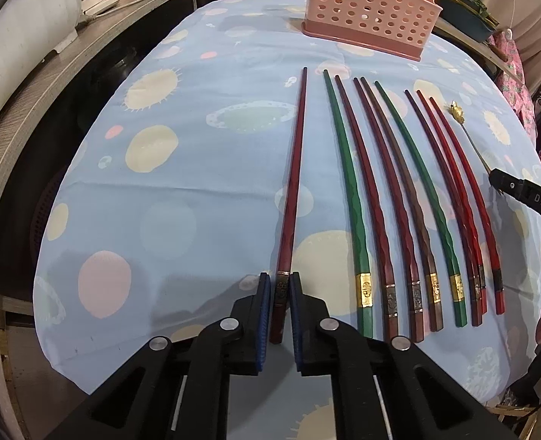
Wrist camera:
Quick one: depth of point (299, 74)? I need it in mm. 197 millimeters.
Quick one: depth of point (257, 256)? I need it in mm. 133 millimeters.
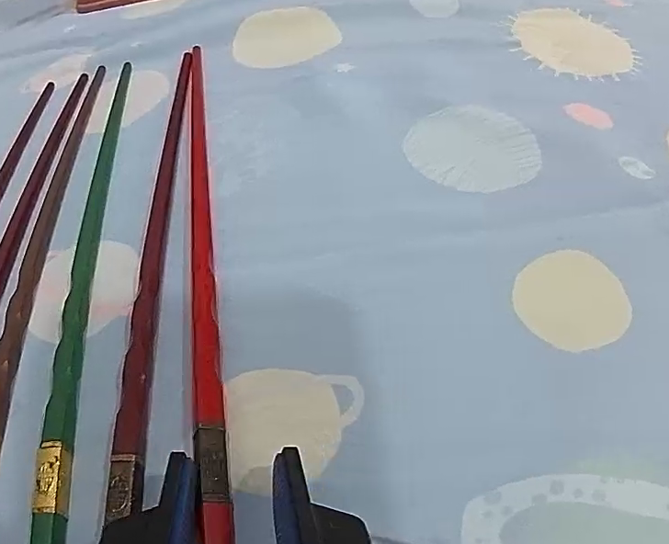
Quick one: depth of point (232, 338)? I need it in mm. 151 millimeters.
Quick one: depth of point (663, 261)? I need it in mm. 157 millimeters.
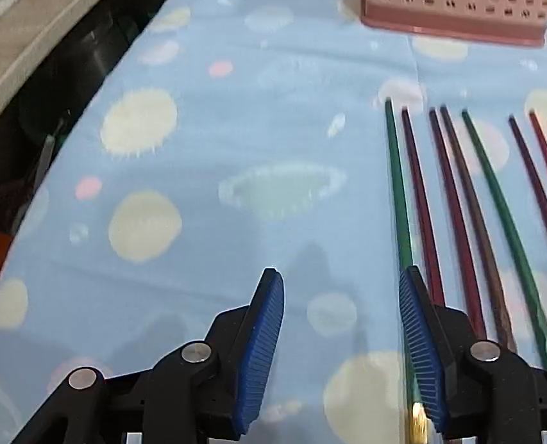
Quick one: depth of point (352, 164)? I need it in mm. 237 millimeters.
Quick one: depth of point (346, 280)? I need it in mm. 200 millimeters.
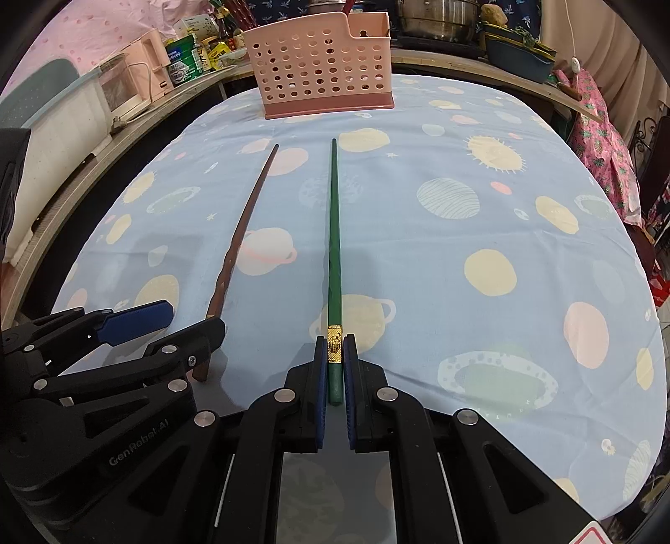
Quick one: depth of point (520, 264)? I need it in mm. 138 millimeters.
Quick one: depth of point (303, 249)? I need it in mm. 166 millimeters.
